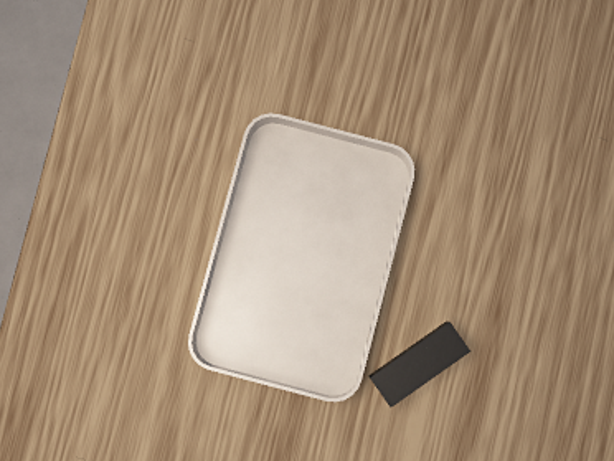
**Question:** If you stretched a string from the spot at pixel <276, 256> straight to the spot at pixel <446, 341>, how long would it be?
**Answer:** 15.2 centimeters

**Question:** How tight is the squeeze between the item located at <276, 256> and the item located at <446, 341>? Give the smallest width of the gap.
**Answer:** 0.6 centimeters

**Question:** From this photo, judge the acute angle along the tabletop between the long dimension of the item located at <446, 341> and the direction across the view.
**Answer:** 35 degrees

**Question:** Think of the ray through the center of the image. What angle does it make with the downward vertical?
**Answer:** 8 degrees

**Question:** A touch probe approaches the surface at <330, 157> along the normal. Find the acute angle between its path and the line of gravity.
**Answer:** 0 degrees

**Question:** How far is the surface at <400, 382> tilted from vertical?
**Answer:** 90 degrees

